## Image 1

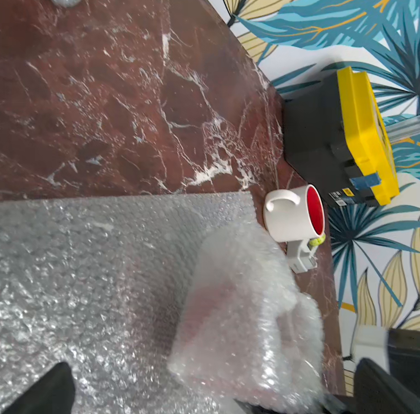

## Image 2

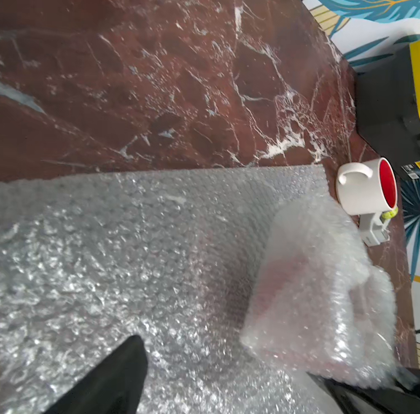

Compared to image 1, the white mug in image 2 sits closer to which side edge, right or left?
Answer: right
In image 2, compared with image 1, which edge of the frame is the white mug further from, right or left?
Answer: left
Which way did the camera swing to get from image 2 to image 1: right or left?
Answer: right
